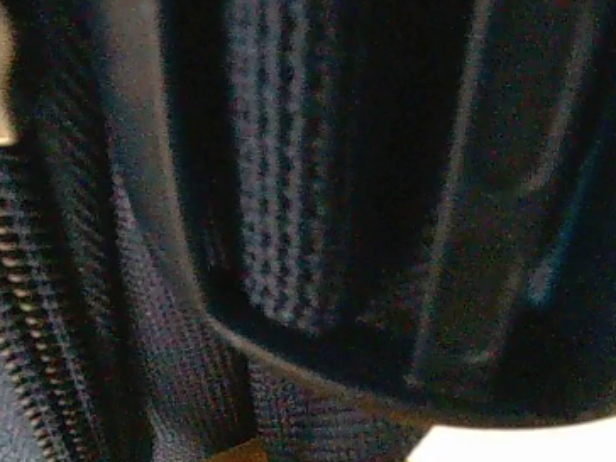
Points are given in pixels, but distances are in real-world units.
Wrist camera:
need distance the point at (112, 236) to the point at (574, 444)
Use a full sentence.
In the real scene, the point at (112, 236) and the point at (574, 444) are separated by 5 in, point to point.
Of the point at (481, 285) and the point at (88, 291), which is a longer way from the camera? Use a full sentence.
In this photo, of the point at (481, 285) and the point at (88, 291), the more distant one is the point at (88, 291).
How far is the point at (112, 236) from me, looking through this camera? Use a full sentence.
The distance between the lens and the point at (112, 236) is 3 in.
Give me the depth of the point at (51, 229). Use a full sentence.
Relative to the camera, the point at (51, 229) sits at a depth of 3 in.
Depth of the point at (56, 305) from the viewer? Use a full sentence.
The point at (56, 305) sits 3 in from the camera.
Which one is more in the foreground, the point at (574, 444) or the point at (610, 246)? Use a full sentence.
Comparing the point at (574, 444) and the point at (610, 246), the smaller distance from the camera belongs to the point at (610, 246).
